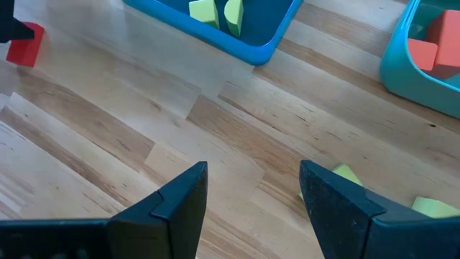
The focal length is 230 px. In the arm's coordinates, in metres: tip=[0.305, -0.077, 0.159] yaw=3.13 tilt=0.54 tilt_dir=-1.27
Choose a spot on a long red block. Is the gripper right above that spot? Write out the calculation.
Long red block: at (443, 34)
Spot straight below the gripper: (269, 167)
Offset right in the image: about 0.179 m
Offset up in the image: about 0.133 m
Image right, in the arm's axes = (cos(yaw), sin(yaw)) = (cos(3.13), sin(3.13)) = (-1.000, 0.012)
Image up, in the arm's axes = (-sin(yaw), cos(yaw)) = (-0.012, -1.000)
Move = offset right * image right + offset up * image up = 0.179 * (-1.000, 0.012) + 0.133 * (-0.012, -1.000) = (-0.181, -0.131) m
New position = tip + move = (0.305, -0.077) + (-0.181, -0.131) = (0.124, -0.208) m
Length of the move = sqrt((-0.181)^2 + (-0.131)^2) = 0.223 m
Lined up (within 0.02 m)? 0.223 >= 0.02, so no
